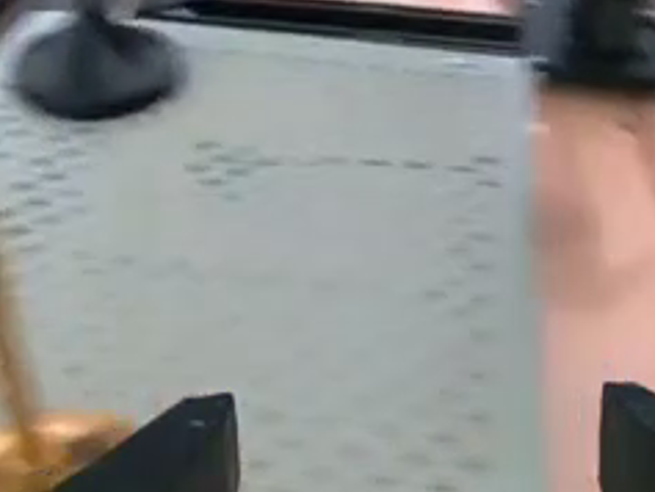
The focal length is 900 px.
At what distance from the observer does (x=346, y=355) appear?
0.256 metres

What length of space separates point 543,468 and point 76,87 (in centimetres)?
23.1

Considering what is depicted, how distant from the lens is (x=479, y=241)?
29.9cm

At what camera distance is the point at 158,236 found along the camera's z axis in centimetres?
29.9

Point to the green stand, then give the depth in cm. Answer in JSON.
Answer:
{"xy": [366, 322], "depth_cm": 26.7}

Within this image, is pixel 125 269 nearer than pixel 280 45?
Yes

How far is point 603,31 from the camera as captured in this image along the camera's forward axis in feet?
2.265

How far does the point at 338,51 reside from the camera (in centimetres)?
39.6

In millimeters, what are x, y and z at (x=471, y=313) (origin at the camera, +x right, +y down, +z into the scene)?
(44, 21, 272)

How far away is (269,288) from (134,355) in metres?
0.047

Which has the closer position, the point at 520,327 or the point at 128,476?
the point at 128,476

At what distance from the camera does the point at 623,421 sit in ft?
0.315

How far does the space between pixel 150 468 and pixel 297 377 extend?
6.66 inches

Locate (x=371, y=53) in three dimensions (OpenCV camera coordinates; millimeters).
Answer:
(20, -84, 395)

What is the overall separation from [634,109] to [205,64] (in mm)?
410

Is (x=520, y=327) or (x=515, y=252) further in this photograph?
(x=515, y=252)

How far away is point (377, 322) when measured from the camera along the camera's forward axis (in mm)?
267

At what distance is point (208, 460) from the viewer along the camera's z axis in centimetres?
8.7
